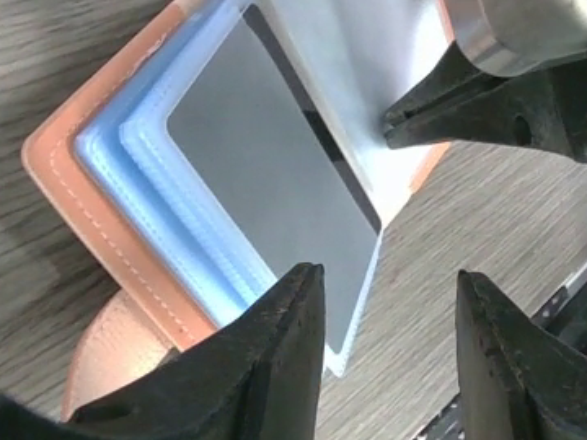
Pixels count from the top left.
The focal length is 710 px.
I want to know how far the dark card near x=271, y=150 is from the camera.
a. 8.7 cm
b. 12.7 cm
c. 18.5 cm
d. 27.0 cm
c
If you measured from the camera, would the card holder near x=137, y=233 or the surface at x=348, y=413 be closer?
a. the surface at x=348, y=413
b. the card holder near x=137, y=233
b
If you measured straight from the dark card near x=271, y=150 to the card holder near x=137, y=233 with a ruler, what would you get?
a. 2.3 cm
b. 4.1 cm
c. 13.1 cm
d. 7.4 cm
b
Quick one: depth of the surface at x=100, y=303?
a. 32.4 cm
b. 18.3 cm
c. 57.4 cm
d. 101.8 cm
b
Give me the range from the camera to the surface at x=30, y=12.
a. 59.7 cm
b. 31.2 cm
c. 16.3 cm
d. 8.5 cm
c
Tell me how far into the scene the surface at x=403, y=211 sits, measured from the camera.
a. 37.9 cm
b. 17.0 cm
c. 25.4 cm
c
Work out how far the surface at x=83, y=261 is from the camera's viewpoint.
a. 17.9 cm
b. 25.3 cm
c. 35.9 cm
a
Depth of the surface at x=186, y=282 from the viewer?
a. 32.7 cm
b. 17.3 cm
b
